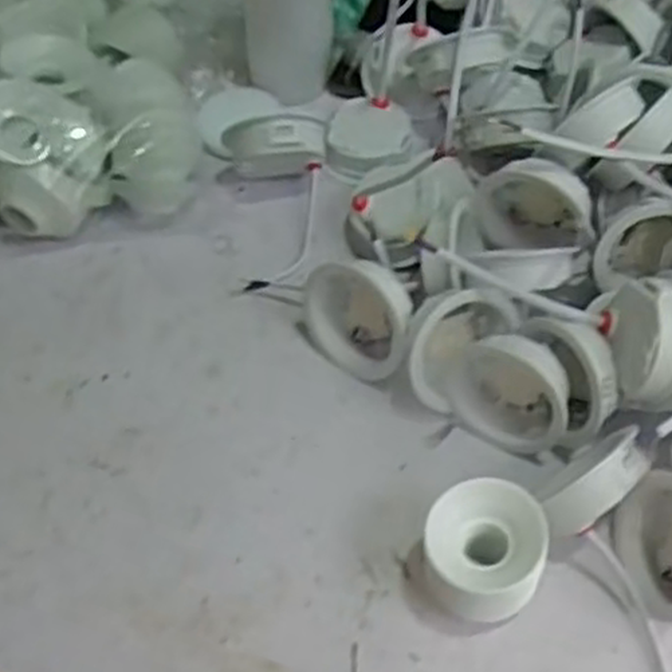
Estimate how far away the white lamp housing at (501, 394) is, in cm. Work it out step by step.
Edge pixels: (516, 333), (516, 453)
Physical size ≈ 6.6 cm
Size in the image = 453 − 333 = 120 px
Focal length ≈ 900 px
Distance = focal length × physical size / size in the image = 900 × 6.6 / 120 = 49.5 cm
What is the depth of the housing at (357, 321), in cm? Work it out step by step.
Edge pixels: (361, 260), (361, 380)
Physical size ≈ 7.1 cm
Size in the image = 380 − 260 = 120 px
Distance = focal length × physical size / size in the image = 900 × 7.1 / 120 = 53.2 cm
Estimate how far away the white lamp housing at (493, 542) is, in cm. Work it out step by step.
Edge pixels: (485, 477), (485, 623)
Physical size ≈ 7.3 cm
Size in the image = 623 − 477 = 146 px
Distance = focal length × physical size / size in the image = 900 × 7.3 / 146 = 45.0 cm
